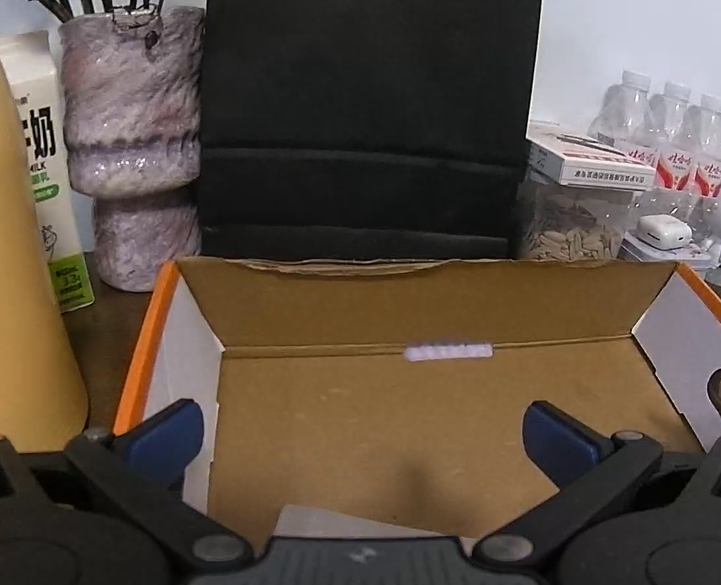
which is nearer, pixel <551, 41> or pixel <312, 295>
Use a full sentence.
Looking at pixel <551, 41> and pixel <312, 295>, the camera sits closer to pixel <312, 295>.
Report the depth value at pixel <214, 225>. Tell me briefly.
The camera depth at pixel <214, 225> is 380 millimeters.
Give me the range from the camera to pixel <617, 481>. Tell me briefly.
Measured from the camera, pixel <617, 481> is 74 millimeters away.
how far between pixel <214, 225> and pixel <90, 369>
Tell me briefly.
Between pixel <214, 225> and pixel <90, 369>, the distance is 150 millimeters.
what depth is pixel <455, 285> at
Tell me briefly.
By my estimate, pixel <455, 285> is 275 millimeters from the camera.
